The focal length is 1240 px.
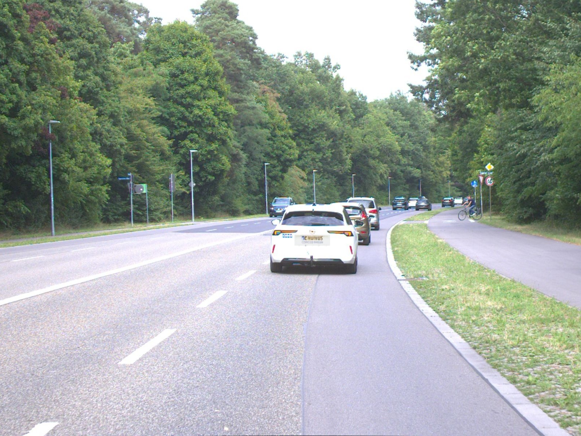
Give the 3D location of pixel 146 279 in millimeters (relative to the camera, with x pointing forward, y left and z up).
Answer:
(23255, 2683, -1140)

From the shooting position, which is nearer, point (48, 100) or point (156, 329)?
point (156, 329)

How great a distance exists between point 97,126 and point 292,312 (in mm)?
54288

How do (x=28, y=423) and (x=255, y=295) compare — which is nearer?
(x=28, y=423)

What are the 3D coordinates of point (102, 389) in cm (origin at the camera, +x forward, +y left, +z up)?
(973, 147, -133)

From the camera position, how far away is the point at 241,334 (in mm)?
13949

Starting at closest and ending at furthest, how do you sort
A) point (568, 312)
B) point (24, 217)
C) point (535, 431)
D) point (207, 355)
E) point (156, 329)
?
point (535, 431) < point (207, 355) < point (156, 329) < point (568, 312) < point (24, 217)

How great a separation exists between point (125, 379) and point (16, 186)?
5259cm

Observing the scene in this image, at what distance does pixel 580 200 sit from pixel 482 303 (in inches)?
1120

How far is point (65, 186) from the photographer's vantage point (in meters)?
59.3

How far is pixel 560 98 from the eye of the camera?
4531cm

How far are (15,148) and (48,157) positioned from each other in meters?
7.93

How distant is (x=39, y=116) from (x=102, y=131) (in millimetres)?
23376

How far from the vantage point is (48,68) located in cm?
5256

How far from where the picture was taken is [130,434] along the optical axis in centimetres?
794

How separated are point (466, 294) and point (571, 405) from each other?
34.4ft

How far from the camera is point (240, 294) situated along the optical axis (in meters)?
19.6

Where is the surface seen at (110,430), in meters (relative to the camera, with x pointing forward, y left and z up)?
(8.08, 1.17, -1.37)

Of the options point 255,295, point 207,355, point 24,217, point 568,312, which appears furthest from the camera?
point 24,217

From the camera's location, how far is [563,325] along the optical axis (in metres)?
14.7

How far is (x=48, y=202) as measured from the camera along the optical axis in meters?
61.5

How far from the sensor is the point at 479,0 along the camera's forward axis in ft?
174

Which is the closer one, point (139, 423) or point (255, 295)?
point (139, 423)
